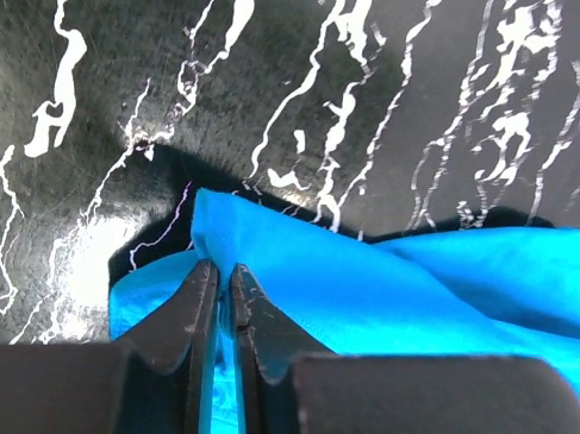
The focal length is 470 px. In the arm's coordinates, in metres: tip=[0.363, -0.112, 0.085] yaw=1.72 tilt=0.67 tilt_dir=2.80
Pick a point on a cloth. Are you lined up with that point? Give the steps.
Cloth: pixel (523, 291)
Spot straight below the gripper: (170, 215)
Offset right in the picture ≈ 0.206 m
Offset up in the picture ≈ -0.057 m
Picture right, in the arm's axes = (cos(yaw), sin(yaw)) = (cos(1.72), sin(1.72)) = (-0.149, 0.989)
Picture up, in the arm's axes = (-sin(yaw), cos(yaw)) = (-0.989, -0.149)
Move = offset right × picture right + offset up × picture up = 0.206 × (-0.149, 0.989) + (-0.057) × (-0.989, -0.149) = (0.026, 0.212) m
Target = tip + move = (0.363, -0.112) + (0.026, 0.212) = (0.389, 0.100) m
Length of the move = √(0.026² + 0.212²) = 0.214 m
Lined up (within 0.02 m)? 0.214 ≥ 0.02, so no
